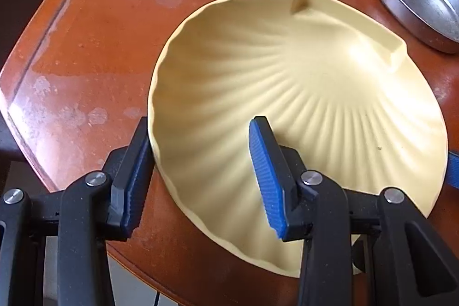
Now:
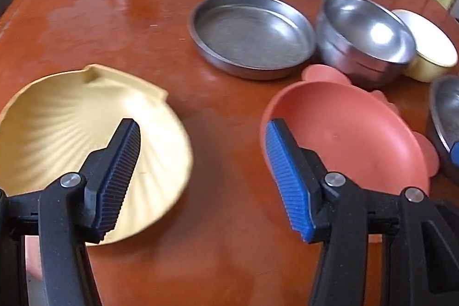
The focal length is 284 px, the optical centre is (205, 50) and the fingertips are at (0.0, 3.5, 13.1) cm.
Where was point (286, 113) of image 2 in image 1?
out of view
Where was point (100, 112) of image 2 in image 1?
[312, 58]
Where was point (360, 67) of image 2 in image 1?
out of view
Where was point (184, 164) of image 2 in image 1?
[443, 141]
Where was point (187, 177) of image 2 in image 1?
[446, 154]
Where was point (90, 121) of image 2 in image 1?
[301, 70]
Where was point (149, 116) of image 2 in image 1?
[381, 71]
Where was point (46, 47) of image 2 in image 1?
out of view
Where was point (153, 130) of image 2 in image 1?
[385, 91]
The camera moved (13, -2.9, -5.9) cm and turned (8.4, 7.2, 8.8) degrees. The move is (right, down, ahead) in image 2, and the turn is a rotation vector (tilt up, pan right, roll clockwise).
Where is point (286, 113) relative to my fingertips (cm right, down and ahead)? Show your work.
Match in image 1: out of view, so can't triangulate
Estimated depth ≈ 22.3 cm
Right of the camera ≈ 6.7 cm
Down from the camera ≈ 5.1 cm
From the fingertips = (right, down, depth) - fingertips = (6.7, 5.1, 22.3) - (0.0, 3.5, 13.1) = (6.7, 1.6, 9.2) cm
Between the fingers? no
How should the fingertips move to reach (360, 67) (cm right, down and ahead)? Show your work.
Match in image 1: out of view, so can't triangulate
Estimated depth ≈ 23.3 cm
Right of the camera ≈ 14.4 cm
Down from the camera ≈ 1.5 cm
From the fingertips = (right, down, depth) - fingertips = (14.4, 1.5, 23.3) - (0.0, 3.5, 13.1) = (14.4, -2.0, 10.2) cm
Between the fingers? no
